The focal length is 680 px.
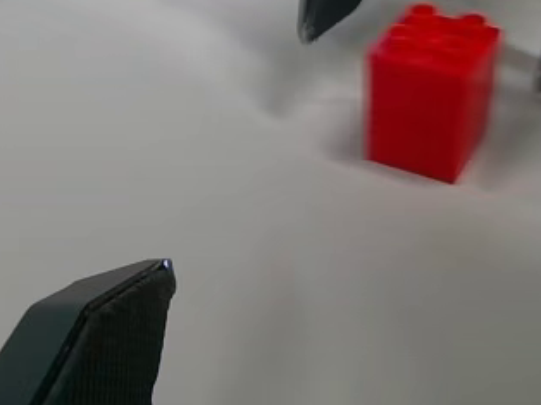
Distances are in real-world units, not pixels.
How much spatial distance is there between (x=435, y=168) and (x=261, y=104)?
0.229 ft

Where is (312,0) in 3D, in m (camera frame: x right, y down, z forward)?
(0.013, -0.062, 0.212)

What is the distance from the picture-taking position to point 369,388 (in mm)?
141

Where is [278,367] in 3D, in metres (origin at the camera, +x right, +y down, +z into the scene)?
(0.002, 0.036, 0.147)

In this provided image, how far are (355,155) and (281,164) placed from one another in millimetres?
23

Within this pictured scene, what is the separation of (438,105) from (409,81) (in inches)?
0.41

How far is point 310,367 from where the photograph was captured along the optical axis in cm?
14.7

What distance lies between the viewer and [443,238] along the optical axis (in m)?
0.178

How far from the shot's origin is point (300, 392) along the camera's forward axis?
14.2 cm

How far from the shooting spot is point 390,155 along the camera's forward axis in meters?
0.204

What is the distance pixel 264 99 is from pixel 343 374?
4.84 inches

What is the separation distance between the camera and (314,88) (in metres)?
0.245

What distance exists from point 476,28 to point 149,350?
5.54 inches

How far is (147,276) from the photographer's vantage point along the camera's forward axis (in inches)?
3.77

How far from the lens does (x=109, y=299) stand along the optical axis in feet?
0.275

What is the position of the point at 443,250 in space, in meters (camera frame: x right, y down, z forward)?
(0.045, 0.013, 0.174)

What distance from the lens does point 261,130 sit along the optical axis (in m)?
0.226
